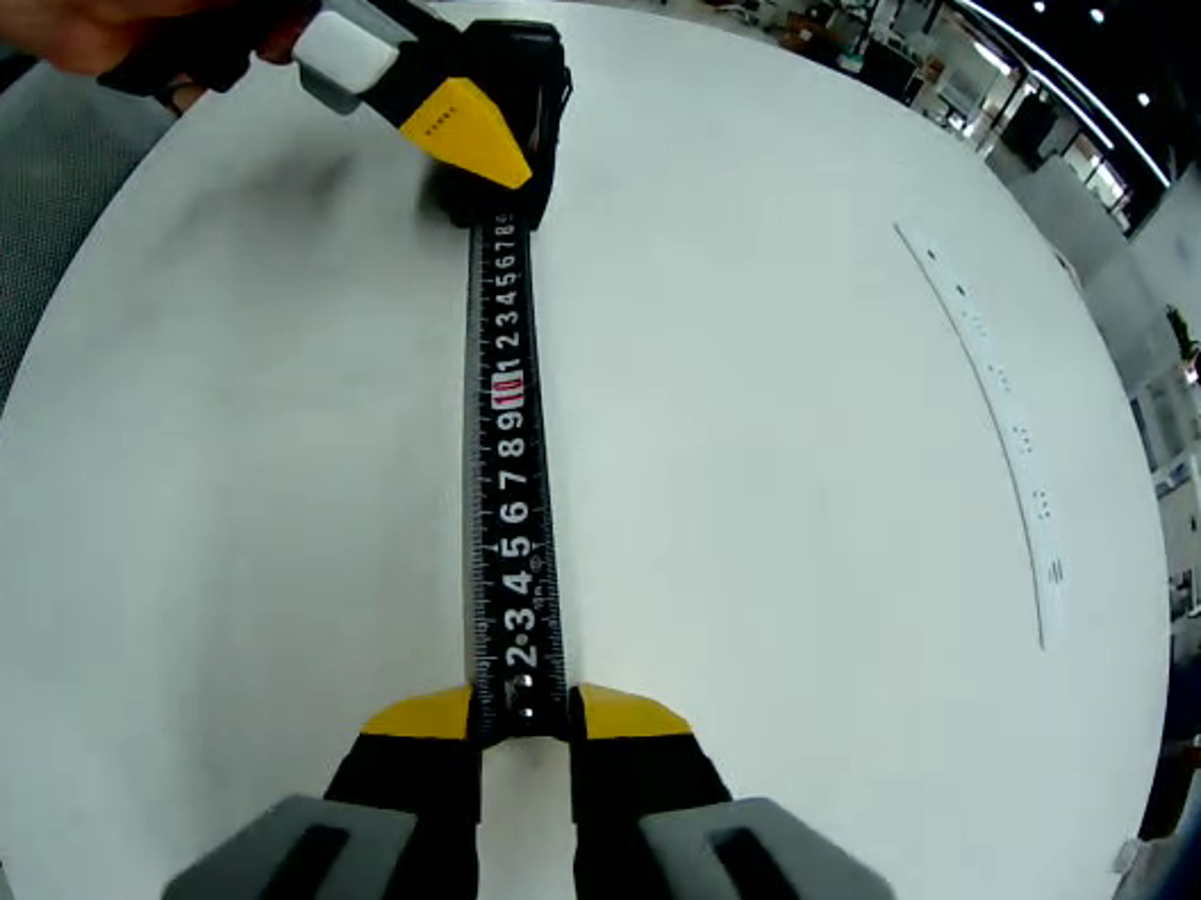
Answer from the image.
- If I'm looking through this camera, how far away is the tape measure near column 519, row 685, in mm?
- Roughly 111 mm.
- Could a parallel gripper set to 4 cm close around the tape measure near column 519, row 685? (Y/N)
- Y
